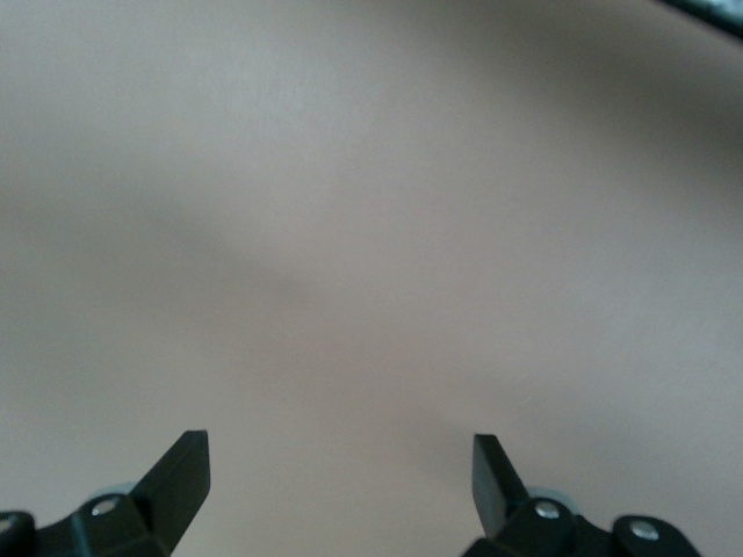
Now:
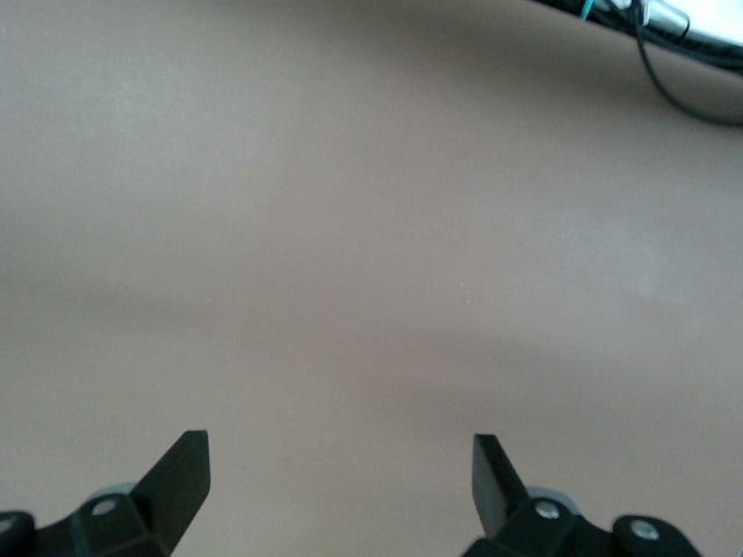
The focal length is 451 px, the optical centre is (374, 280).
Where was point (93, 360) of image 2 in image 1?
[81, 342]
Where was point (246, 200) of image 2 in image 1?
[283, 207]
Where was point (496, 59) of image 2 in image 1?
[642, 97]
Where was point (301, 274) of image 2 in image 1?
[324, 310]
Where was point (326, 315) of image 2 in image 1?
[342, 366]
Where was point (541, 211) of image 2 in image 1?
[654, 311]
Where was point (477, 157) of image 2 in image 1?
[583, 219]
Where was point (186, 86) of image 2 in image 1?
[248, 61]
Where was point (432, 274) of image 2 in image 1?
[485, 353]
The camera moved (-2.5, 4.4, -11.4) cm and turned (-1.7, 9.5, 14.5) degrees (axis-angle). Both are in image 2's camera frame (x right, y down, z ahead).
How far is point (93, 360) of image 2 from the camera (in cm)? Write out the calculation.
Same point in image 1: (81, 342)
Lens distortion: small
Without the rotation = (81, 342) rotated by (1.7, -9.5, -14.5) degrees = (-8, 426)
Disparity in x = -8 - 93 = -101 px
Pixels from centre = -8 - 374 = -382 px
Depth = (focal length * move right - pixels from centre * move ahead) / disparity = (451 * (-2.5) - (-382) * (-11.4)) / (-101) = (-1127.5 - 4354.8) / (-101) = -5482.3 / (-101) = 54.3 cm
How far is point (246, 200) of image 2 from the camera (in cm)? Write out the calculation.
Same point in image 1: (283, 207)
Lens distortion: small
Without the rotation = (283, 207) rotated by (1.7, -9.5, -14.5) degrees = (183, 226)
Disparity in x = 183 - 246 = -63 px
Pixels from centre = 183 - 374 = -191 px
Depth = (focal length * move right - pixels from centre * move ahead) / disparity = (451 * (-2.5) - (-191) * (-11.4)) / (-63) = (-1127.5 - 2177.4) / (-63) = -3304.9 / (-63) = 52.5 cm
